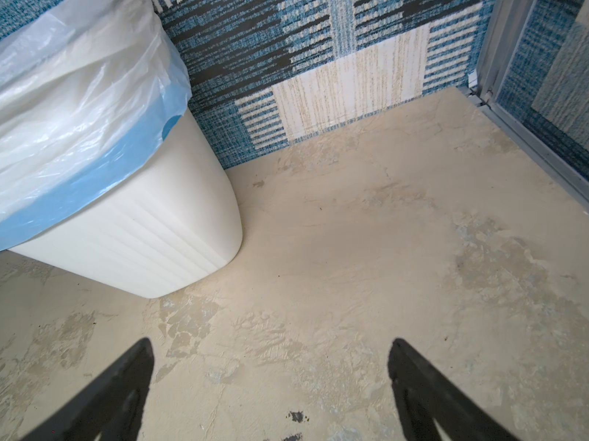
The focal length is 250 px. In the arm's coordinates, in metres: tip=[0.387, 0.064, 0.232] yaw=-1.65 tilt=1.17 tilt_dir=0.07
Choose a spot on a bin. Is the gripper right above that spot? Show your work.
Bin: pixel (151, 236)
Going straight down, the gripper lands at: (339, 404)
Gap right in the picture ≈ -0.159 m
Gap up in the picture ≈ 0.135 m
Picture right, in the arm's axes = (cos(yaw), sin(yaw)) = (cos(-1.65), sin(-1.65)) = (-0.079, -0.997)
Picture up, in the arm's axes = (-sin(yaw), cos(yaw)) = (0.997, -0.079)
Move = gap right * picture right + gap up * picture up = -0.159 * (-0.079, -0.997) + 0.135 * (0.997, -0.079) = (0.147, 0.148) m
Goal = tip + move = (0.387, 0.064) + (0.147, 0.148) = (0.534, 0.212) m
Distance to move = sqrt(0.147^2 + 0.148^2) = 0.209 m
Lined up (within 0.02 m)? 0.209 >= 0.02, so no
